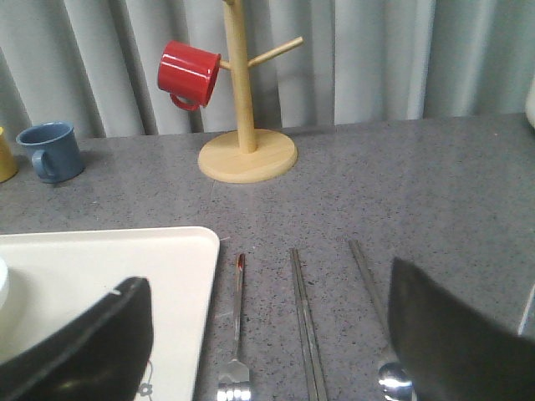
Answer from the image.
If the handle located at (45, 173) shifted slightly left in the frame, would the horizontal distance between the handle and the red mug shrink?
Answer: no
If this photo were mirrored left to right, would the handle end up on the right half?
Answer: yes
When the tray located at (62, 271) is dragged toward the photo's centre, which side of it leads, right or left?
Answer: right
